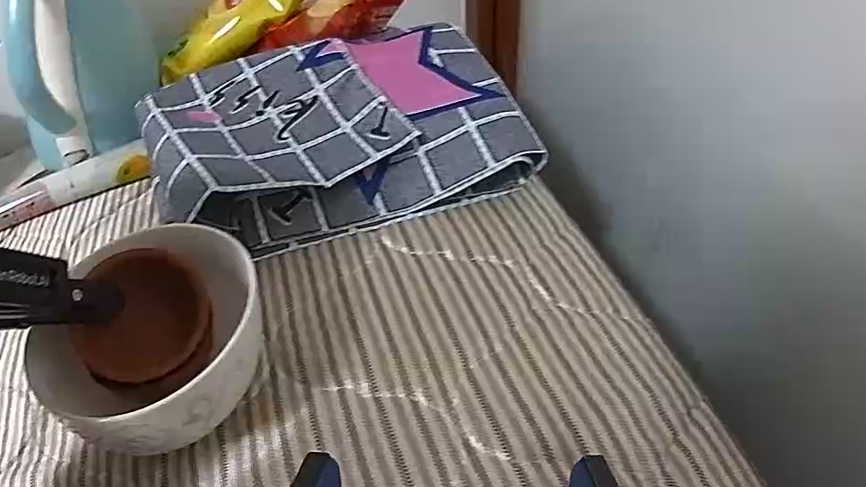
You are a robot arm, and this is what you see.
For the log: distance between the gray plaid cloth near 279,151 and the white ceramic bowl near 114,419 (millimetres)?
225
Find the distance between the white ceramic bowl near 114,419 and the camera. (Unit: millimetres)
182
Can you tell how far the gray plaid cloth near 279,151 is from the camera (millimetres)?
346
